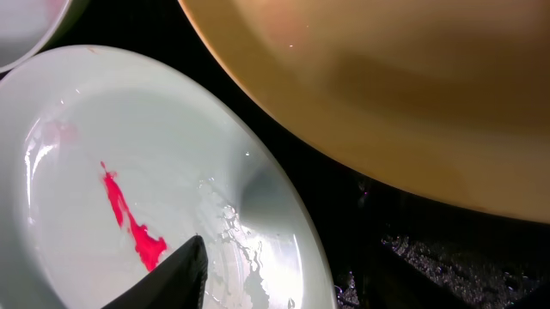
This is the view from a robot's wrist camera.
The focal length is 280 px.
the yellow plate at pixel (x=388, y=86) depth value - 3 inches
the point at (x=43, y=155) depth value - 5 inches
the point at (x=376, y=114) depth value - 3 inches
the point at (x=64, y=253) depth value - 6 inches
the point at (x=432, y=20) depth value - 3 inches
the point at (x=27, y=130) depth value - 5 inches
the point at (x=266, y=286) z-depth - 4 inches
